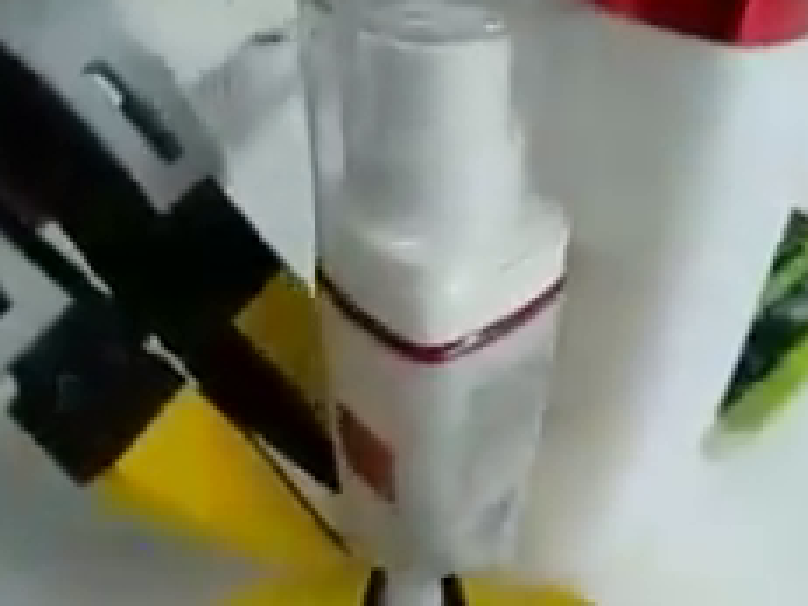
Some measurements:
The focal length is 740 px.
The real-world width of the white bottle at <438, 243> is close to 1.2 inches.
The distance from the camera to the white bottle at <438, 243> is 3.4 inches.
